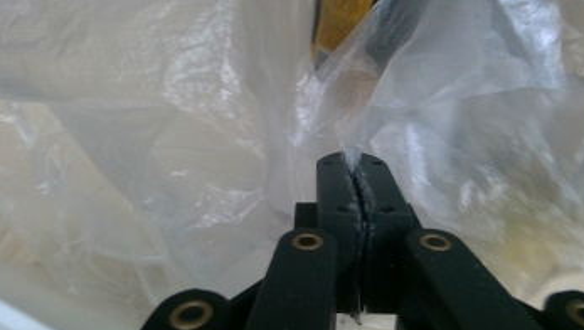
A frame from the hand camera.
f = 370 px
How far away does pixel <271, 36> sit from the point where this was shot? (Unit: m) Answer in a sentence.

Seen from the camera, pixel <271, 36> lies at a depth of 0.207m.

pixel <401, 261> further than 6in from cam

no

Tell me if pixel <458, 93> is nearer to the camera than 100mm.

no

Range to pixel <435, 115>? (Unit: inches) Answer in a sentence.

The z-distance from the camera to pixel <435, 115> is 7.6in.

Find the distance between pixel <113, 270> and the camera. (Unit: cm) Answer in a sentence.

Pixel <113, 270> lies at roughly 18.4cm from the camera.

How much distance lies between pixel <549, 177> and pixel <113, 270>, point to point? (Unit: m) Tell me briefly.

Straight-line distance, pixel <549, 177> to pixel <113, 270>: 0.229m.

